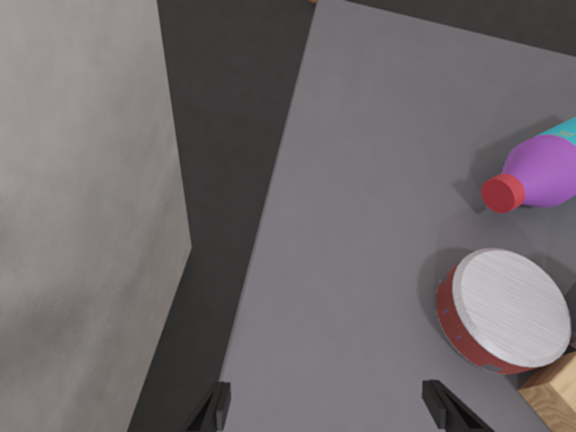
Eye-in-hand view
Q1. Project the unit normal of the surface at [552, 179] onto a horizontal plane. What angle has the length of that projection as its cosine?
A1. 46°

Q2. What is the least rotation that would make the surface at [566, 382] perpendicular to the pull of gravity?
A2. 0°

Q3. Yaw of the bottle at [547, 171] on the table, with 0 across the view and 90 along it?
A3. 31°

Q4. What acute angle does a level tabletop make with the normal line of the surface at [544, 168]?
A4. 62°

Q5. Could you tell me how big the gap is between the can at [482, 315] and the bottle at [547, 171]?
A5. 1.5 in

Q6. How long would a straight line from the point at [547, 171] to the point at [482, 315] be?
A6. 5.5 in

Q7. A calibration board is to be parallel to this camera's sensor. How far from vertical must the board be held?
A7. 58°

